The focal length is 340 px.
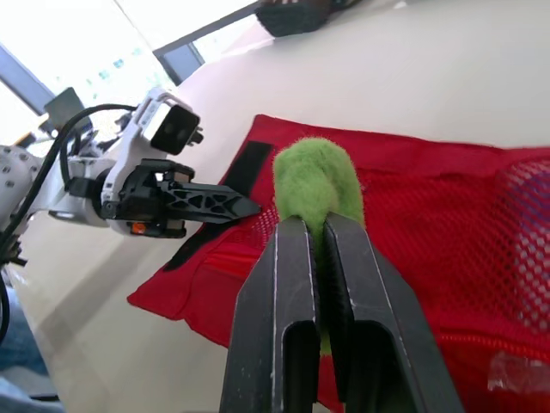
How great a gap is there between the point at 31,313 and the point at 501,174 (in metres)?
0.476

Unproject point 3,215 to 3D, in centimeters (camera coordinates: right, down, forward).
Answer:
(-22.5, 0.7, 27.1)

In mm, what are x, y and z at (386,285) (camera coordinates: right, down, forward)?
(21, 15, 65)

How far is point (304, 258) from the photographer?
0.070 metres

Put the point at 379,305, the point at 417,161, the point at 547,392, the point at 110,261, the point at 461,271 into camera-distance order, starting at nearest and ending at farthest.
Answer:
the point at 379,305
the point at 547,392
the point at 461,271
the point at 417,161
the point at 110,261

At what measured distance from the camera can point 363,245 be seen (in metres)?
0.073

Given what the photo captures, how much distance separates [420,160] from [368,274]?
0.171 m

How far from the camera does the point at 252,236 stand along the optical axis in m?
0.234

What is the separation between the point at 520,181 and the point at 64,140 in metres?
0.313

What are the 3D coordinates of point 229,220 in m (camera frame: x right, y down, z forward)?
(-0.035, 0.010, 0.250)

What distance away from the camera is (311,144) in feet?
0.361

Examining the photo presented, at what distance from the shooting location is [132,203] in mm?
248

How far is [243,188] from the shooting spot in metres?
0.266

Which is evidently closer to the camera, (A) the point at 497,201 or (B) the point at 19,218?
(A) the point at 497,201

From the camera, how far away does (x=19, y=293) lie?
431 mm

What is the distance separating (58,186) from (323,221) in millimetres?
266

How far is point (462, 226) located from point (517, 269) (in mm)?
34

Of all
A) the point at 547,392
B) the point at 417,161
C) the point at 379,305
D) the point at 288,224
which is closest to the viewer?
the point at 379,305

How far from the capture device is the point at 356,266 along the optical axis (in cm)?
6.8

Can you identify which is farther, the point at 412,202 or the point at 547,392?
the point at 412,202

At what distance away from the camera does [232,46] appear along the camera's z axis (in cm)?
80.6

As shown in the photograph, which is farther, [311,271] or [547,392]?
[547,392]

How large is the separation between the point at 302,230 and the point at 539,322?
0.390ft
